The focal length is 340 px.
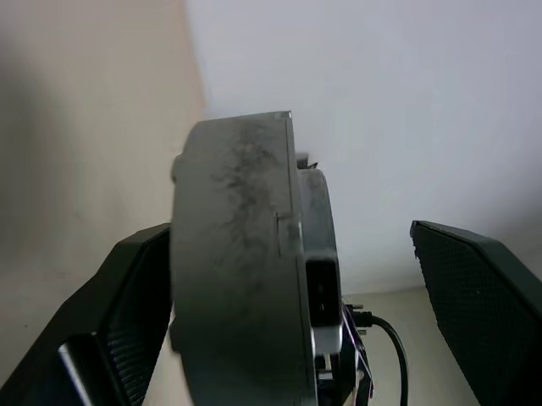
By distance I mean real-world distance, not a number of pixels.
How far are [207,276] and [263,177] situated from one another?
26 mm

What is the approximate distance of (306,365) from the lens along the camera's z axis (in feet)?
0.22

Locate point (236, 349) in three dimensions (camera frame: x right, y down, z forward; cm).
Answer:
(-0.7, 3.0, 6.8)

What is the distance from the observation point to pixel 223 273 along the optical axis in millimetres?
71

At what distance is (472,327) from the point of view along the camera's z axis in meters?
0.07

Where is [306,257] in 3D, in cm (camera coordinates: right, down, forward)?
(0.8, 1.2, 7.7)

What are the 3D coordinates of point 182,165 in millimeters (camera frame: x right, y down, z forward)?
(-23, -10, 85)

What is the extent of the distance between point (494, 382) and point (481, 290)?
0.02 meters

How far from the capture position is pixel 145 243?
3.22 inches

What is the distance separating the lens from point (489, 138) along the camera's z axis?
32.16 inches

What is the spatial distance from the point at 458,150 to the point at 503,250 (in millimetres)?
881

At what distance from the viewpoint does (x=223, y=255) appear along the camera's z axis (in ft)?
0.24

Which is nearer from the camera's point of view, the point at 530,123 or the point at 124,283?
the point at 124,283

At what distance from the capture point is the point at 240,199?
77 millimetres

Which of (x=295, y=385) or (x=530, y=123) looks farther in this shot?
(x=530, y=123)

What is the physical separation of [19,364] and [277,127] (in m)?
0.07

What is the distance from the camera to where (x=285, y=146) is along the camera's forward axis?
0.09 metres

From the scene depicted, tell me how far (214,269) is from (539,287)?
64 mm

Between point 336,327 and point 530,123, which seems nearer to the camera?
point 336,327

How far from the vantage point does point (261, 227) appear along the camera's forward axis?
0.240ft
